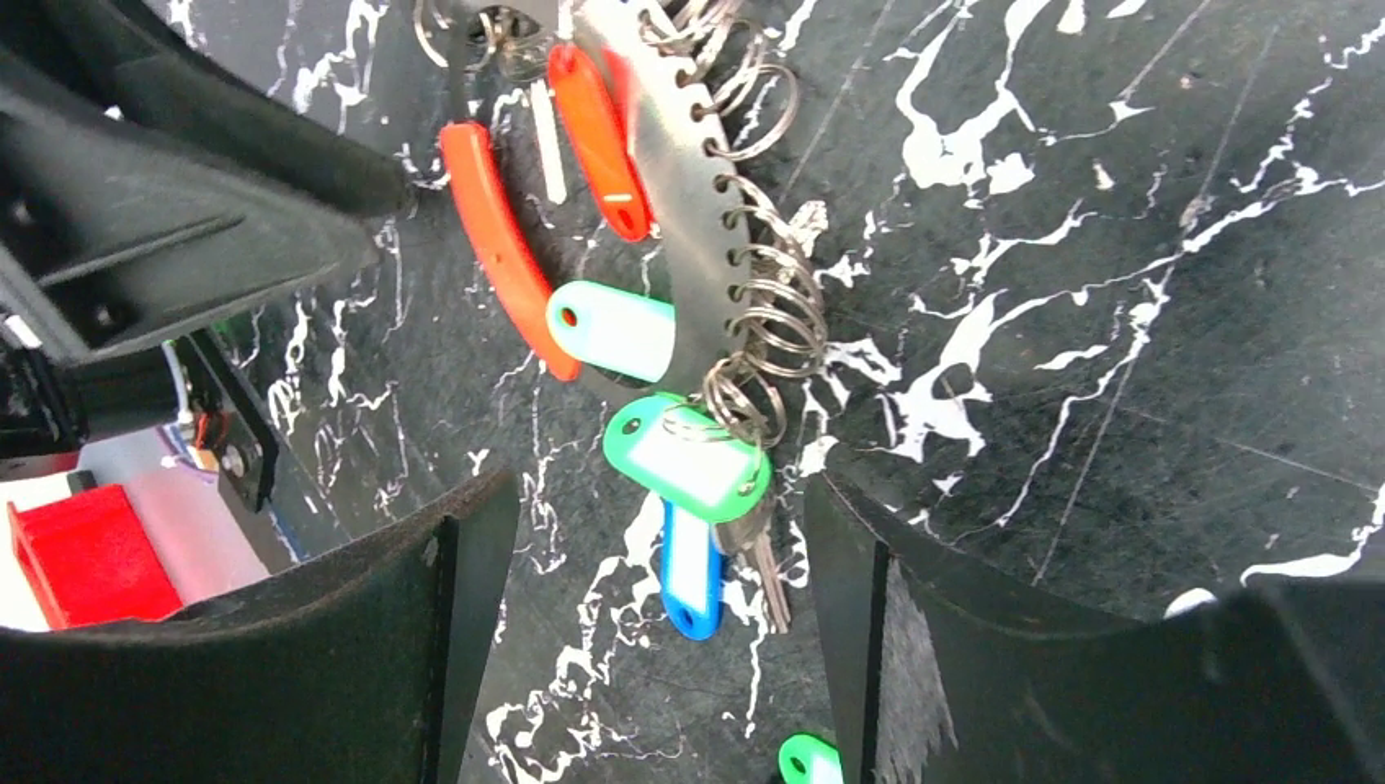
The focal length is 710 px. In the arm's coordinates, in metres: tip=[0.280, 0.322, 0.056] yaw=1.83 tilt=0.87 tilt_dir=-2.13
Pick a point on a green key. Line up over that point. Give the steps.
Green key: pixel (665, 445)
Where the gripper would land: (708, 458)
Gap right in the image ≈ -0.010 m
Gap up in the image ≈ 0.003 m
Image right, in the arm's axes = (cos(yaw), sin(yaw)) = (cos(1.83), sin(1.83)) = (-0.256, 0.967)
Image up, in the arm's axes = (-sin(yaw), cos(yaw)) = (-0.967, -0.256)
Move = gap right · image right + gap up · image up = -0.010 · (-0.256, 0.967) + 0.003 · (-0.967, -0.256) = (0.000, -0.010) m
New position = tip + move = (0.280, 0.322) + (0.000, -0.010) = (0.280, 0.312) m
Distance to move = √(0.000² + (-0.010)²) = 0.010 m
Lined up before the move (within 0.02 m)? 0.010 < 0.02, so yes
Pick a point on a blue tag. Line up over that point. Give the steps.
Blue tag: pixel (690, 575)
Where the gripper would land: (708, 458)
Gap right in the image ≈ -0.022 m
Gap up in the image ≈ -0.046 m
Image right, in the arm's axes = (cos(yaw), sin(yaw)) = (cos(1.83), sin(1.83)) = (-0.256, 0.967)
Image up, in the arm's axes = (-sin(yaw), cos(yaw)) = (-0.967, -0.256)
Move = gap right · image right + gap up · image up = -0.022 · (-0.256, 0.967) + (-0.046) · (-0.967, -0.256) = (0.050, -0.009) m
New position = tip + move = (0.280, 0.322) + (0.050, -0.009) = (0.330, 0.313) m
Distance to move = √(0.050² + (-0.009)²) = 0.051 m
Lined up before the move (within 0.02 m)? 0.051 ≥ 0.02, so no
